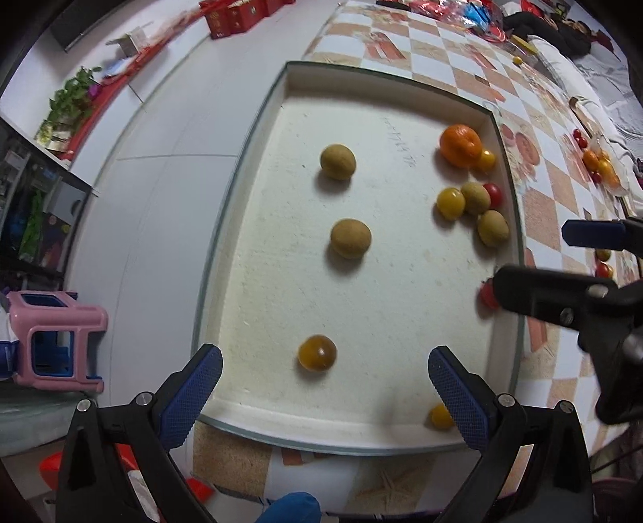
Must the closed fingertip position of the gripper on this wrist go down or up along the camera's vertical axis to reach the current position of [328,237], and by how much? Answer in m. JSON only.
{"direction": "up", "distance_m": 0.060}

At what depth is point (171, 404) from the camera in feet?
0.207

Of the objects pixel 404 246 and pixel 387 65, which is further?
pixel 387 65

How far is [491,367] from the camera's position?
5.98 inches

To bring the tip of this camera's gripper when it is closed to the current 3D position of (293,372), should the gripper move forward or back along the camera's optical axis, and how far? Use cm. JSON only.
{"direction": "forward", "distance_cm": 2.1}

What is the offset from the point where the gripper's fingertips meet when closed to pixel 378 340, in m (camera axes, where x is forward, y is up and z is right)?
(0.026, -0.008, 0.036)

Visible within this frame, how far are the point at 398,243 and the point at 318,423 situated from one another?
135 millimetres

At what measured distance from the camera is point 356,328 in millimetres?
157

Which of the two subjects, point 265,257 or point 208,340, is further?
point 265,257

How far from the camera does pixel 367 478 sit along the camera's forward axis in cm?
13.8

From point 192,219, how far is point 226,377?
31.30 inches

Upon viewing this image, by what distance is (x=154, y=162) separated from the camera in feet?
2.759

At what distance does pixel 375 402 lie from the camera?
0.489 feet

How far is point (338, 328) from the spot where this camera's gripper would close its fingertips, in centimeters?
2.8

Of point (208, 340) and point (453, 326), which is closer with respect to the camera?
point (208, 340)

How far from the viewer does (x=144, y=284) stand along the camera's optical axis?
74.1cm

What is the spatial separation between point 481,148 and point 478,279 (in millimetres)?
111

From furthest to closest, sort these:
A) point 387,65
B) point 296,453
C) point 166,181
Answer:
point 166,181
point 387,65
point 296,453

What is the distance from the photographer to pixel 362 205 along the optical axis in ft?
0.565

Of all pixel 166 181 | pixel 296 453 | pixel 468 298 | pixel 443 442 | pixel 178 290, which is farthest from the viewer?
pixel 166 181

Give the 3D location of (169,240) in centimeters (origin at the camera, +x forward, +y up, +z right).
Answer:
(77.0, 12.3, -56.1)

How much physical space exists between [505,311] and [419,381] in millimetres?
85

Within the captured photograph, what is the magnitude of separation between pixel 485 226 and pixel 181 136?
120.1cm

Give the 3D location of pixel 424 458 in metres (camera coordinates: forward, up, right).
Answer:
(0.140, -0.141, 0.077)

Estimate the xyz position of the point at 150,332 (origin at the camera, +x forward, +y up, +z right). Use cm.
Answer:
(70.9, -20.4, -62.0)

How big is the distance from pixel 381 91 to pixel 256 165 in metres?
0.142

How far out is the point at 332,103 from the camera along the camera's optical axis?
0.629 feet
